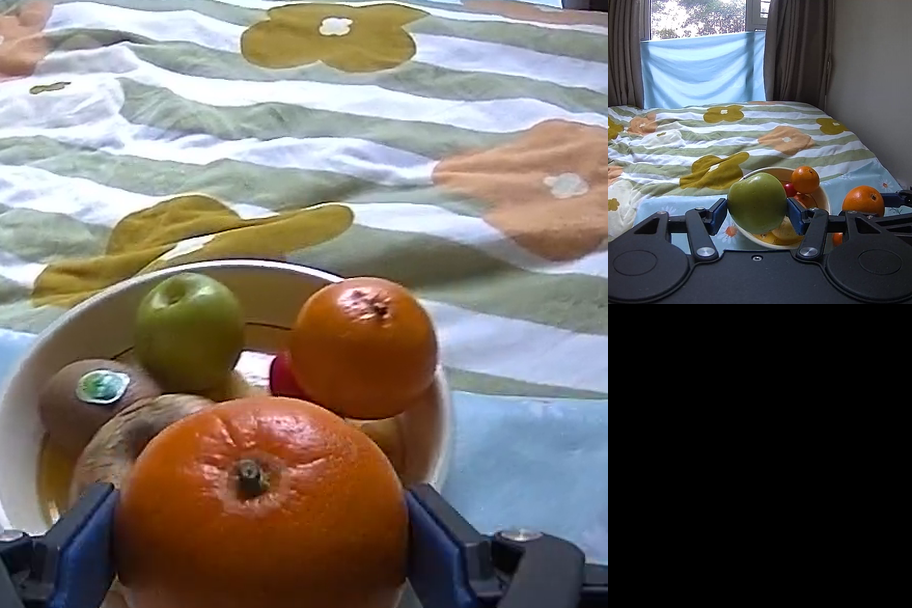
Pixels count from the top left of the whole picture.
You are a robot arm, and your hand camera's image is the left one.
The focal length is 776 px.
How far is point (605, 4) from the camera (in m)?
1.294
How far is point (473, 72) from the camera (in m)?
0.980
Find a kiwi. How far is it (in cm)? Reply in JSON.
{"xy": [95, 395], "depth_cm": 32.0}
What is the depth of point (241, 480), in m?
0.118
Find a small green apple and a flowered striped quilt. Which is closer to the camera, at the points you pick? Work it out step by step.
Small green apple: at (189, 327), depth ≈ 34.0 cm
Flowered striped quilt: at (349, 124), depth ≈ 91.4 cm
Depths: 34.0 < 91.4
Closer to the camera: small green apple
